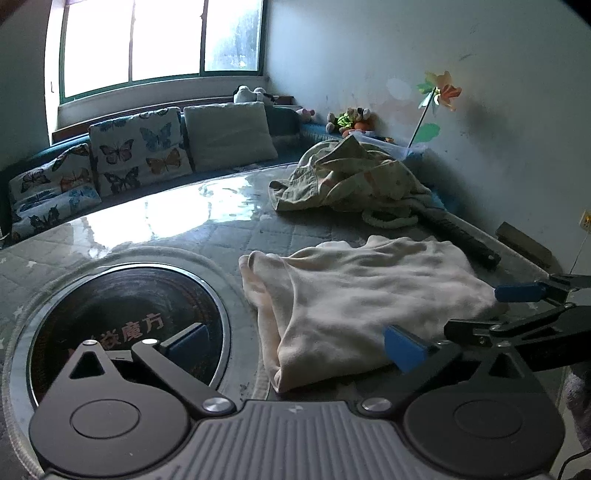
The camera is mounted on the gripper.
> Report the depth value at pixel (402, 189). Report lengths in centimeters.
42.0
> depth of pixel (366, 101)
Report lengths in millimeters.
1683
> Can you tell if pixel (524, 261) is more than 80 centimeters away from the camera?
no
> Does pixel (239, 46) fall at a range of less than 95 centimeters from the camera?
no
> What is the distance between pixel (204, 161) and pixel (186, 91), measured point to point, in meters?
1.068
